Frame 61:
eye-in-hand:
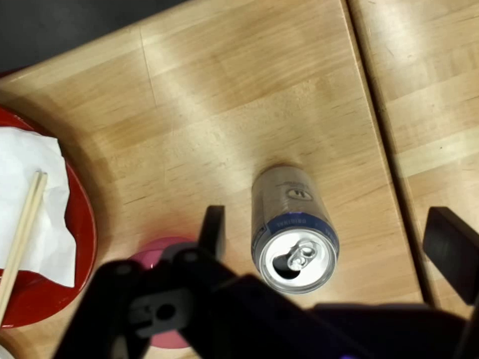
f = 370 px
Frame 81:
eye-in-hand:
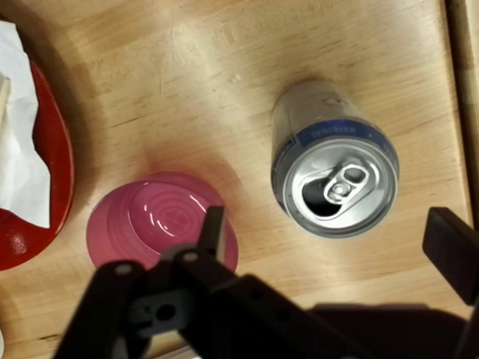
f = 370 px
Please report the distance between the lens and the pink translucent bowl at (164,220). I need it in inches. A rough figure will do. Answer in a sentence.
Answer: In camera coordinates, the pink translucent bowl at (164,220) has a depth of 13 inches.
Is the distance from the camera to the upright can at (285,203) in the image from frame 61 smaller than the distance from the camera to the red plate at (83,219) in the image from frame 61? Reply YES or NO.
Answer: YES
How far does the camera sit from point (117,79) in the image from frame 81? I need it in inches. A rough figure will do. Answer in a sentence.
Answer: In camera coordinates, point (117,79) in the image from frame 81 has a depth of 11 inches.
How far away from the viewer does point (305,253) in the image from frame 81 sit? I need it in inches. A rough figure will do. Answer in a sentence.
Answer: Relative to the camera, point (305,253) in the image from frame 81 sits at a depth of 13 inches.
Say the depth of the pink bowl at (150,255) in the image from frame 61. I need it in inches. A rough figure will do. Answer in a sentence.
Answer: The pink bowl at (150,255) in the image from frame 61 sits 15 inches from the camera.
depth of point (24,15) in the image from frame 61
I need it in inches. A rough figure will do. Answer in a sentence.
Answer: Point (24,15) in the image from frame 61 is at a depth of 46 inches.
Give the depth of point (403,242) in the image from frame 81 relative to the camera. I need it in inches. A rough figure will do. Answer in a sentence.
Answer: The camera is separated from point (403,242) in the image from frame 81 by 12 inches.
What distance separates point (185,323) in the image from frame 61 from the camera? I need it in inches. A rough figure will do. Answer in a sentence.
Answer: The range from the camera to point (185,323) in the image from frame 61 is 5 inches.
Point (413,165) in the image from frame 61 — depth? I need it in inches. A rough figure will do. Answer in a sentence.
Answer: The camera sees point (413,165) in the image from frame 61 at a depth of 14 inches.
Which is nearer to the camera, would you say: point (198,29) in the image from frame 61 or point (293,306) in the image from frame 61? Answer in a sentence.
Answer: Measured from the camera, the closer of point (198,29) in the image from frame 61 and point (293,306) in the image from frame 61 is point (293,306) in the image from frame 61.
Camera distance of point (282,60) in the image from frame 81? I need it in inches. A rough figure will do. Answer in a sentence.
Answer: The camera is separated from point (282,60) in the image from frame 81 by 10 inches.
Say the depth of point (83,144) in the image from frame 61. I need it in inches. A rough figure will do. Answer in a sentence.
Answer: Point (83,144) in the image from frame 61 sits 14 inches from the camera.
